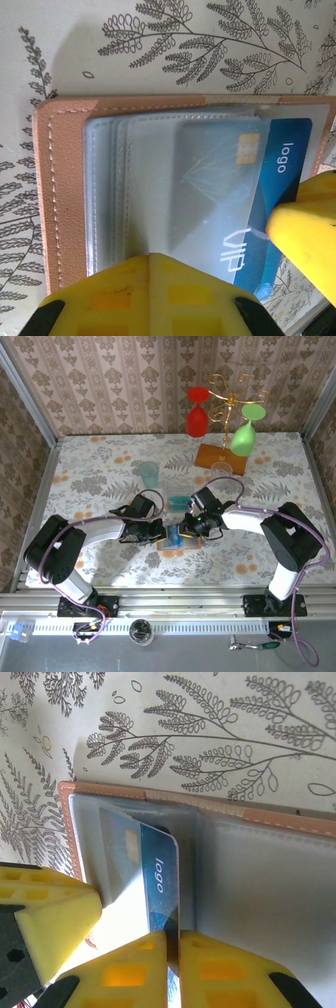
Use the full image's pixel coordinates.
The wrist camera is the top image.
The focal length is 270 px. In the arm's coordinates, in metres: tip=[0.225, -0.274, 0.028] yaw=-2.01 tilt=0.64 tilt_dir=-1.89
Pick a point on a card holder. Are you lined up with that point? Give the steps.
Card holder: at (62, 210)
Spot straight below the gripper: (128, 248)
Gap right in the image ≈ -0.024 m
Gap up in the image ≈ 0.027 m
Image right, in the arm's axes = (cos(yaw), sin(yaw)) = (cos(-2.01), sin(-2.01)) = (-0.425, -0.905)
Image up, in the arm's axes = (-sin(yaw), cos(yaw)) = (0.905, -0.425)
Move = gap right × image right + gap up × image up = -0.024 × (-0.425, -0.905) + 0.027 × (0.905, -0.425) = (0.035, 0.010) m
Target = tip + move = (0.225, -0.274) + (0.035, 0.010) = (0.260, -0.264) m
Distance to move = √(0.035² + 0.010²) = 0.036 m
Lined up (within 0.02 m)? 0.036 ≥ 0.02, so no
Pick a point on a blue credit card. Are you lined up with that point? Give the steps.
Blue credit card: at (282, 168)
Spot straight below the gripper: (128, 248)
Gap right in the image ≈ 0.055 m
Gap up in the image ≈ 0.027 m
Image right, in the arm's axes = (cos(yaw), sin(yaw)) = (cos(-2.01), sin(-2.01)) = (-0.425, -0.905)
Image up, in the arm's axes = (-sin(yaw), cos(yaw)) = (0.905, -0.425)
Move = gap right × image right + gap up × image up = 0.055 × (-0.425, -0.905) + 0.027 × (0.905, -0.425) = (0.001, -0.061) m
Target = tip + move = (0.225, -0.274) + (0.001, -0.061) = (0.226, -0.335) m
Distance to move = √(0.001² + (-0.061)²) = 0.061 m
Lined up (within 0.02 m)? 0.061 ≥ 0.02, so no
